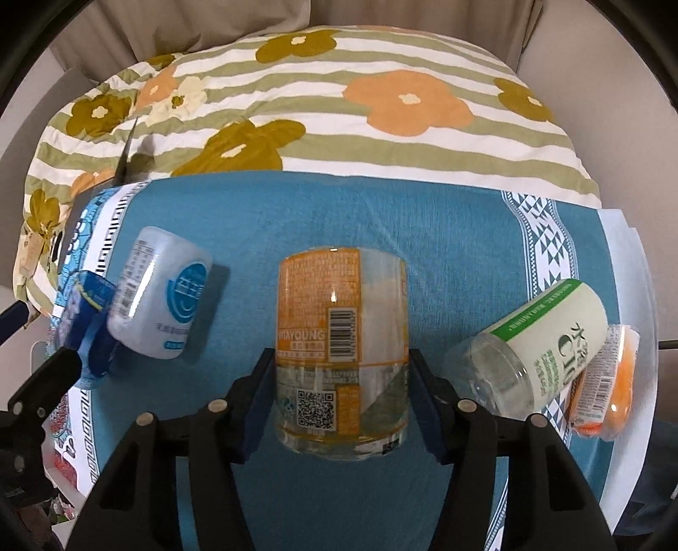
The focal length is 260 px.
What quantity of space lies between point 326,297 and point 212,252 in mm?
137

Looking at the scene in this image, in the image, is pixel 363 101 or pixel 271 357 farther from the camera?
pixel 363 101

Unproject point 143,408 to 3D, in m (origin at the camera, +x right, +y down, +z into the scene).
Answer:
(-0.166, 0.101, 0.155)

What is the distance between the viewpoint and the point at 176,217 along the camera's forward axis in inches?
7.78

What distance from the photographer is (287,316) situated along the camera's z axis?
96mm

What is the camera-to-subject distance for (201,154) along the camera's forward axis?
45.5 cm

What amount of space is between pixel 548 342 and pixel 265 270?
181 millimetres

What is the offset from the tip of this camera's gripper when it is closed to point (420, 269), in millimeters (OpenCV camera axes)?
(55, -50, 44)

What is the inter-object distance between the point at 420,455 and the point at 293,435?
10.6cm

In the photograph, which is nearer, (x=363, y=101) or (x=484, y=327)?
(x=484, y=327)

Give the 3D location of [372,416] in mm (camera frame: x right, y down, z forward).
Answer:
(12, 45, 84)

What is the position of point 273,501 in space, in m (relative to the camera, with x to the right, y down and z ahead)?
(-0.047, 0.153, 0.136)

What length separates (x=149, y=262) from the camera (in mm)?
124

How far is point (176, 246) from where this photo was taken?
0.132 meters

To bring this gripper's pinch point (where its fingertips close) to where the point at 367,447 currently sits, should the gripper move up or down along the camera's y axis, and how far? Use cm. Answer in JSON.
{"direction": "down", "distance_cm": 2.0}

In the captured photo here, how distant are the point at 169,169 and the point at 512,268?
642mm

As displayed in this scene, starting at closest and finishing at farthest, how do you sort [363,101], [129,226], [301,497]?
[301,497] → [129,226] → [363,101]

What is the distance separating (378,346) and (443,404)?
31mm

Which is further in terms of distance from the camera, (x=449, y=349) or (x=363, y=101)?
(x=363, y=101)

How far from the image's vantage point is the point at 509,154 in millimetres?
396

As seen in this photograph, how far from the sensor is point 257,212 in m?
0.191

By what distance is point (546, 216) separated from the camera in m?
0.187

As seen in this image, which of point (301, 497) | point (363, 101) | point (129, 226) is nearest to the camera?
point (301, 497)

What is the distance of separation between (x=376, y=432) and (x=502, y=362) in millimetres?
71

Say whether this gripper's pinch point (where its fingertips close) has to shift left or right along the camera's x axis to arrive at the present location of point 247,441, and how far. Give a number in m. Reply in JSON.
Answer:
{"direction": "left", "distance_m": 0.029}

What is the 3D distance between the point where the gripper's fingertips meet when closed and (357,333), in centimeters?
4.6

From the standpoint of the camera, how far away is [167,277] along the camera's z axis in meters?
0.129
